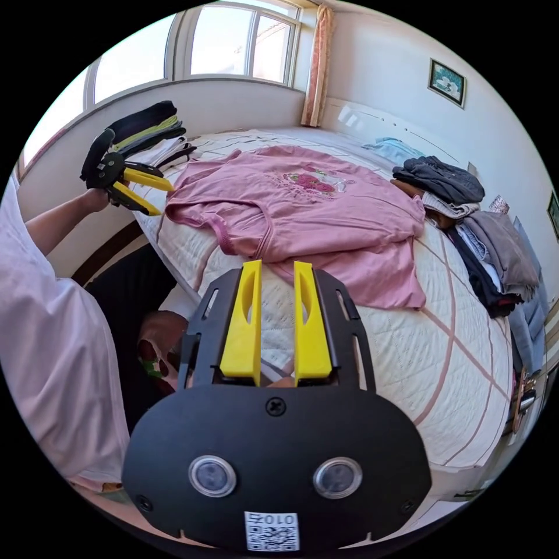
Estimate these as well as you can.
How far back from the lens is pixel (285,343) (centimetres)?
Approximately 17.9 cm.

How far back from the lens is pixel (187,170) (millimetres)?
Maybe 365 mm.

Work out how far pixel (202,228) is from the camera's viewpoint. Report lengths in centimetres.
Estimated at 24.8 cm.

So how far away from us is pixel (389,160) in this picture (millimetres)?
Estimated at 1019 mm.

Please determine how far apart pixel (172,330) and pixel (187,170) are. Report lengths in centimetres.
Roughly 49.4 cm.

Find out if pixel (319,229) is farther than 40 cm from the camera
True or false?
false

